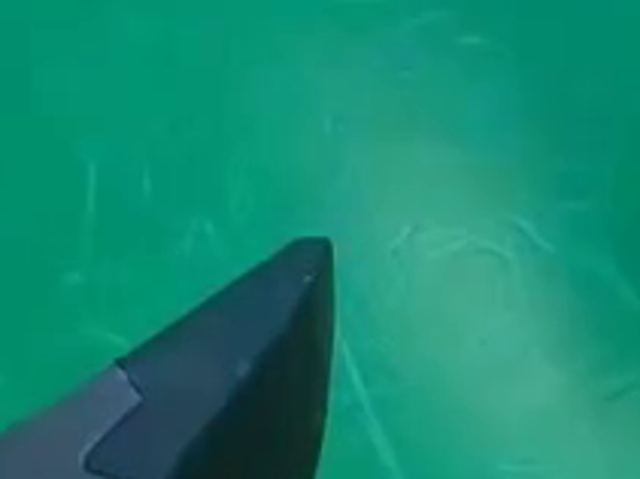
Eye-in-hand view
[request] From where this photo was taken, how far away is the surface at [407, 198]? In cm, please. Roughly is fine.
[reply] 29 cm
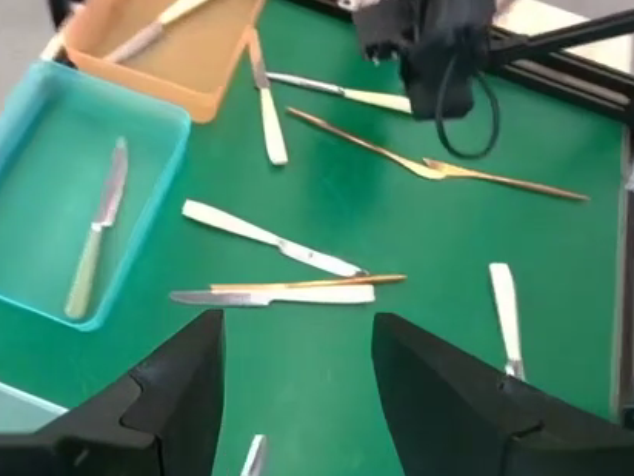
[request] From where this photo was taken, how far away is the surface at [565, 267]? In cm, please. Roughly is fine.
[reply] 64 cm
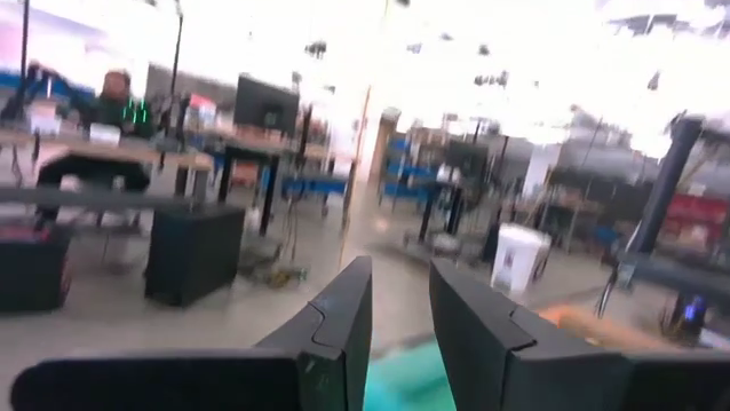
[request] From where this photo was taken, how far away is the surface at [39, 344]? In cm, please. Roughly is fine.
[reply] 170 cm
